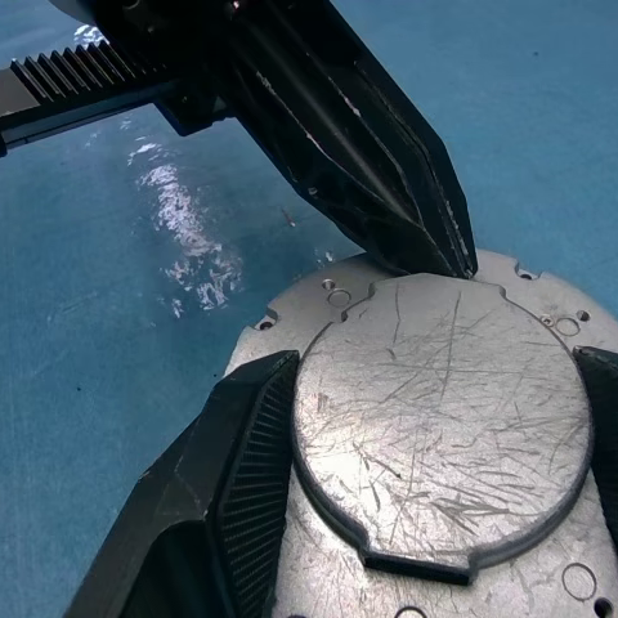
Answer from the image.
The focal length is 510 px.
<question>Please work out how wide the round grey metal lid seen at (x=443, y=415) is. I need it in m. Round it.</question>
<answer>Something like 0.05 metres.</answer>
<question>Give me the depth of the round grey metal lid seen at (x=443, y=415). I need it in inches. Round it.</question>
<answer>I'd say 4 inches.</answer>
